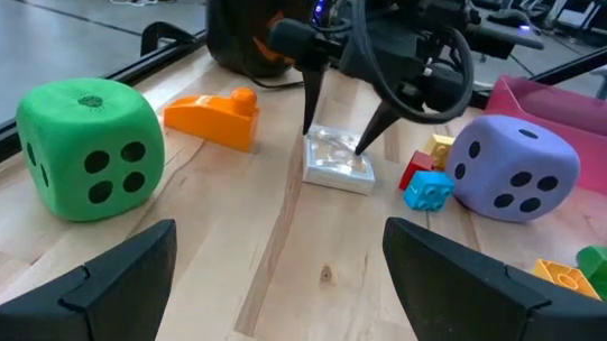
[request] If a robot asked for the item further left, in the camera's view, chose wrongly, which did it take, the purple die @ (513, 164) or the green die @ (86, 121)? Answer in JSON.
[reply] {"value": "the purple die"}
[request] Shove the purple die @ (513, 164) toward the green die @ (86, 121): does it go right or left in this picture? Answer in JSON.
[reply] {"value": "left"}
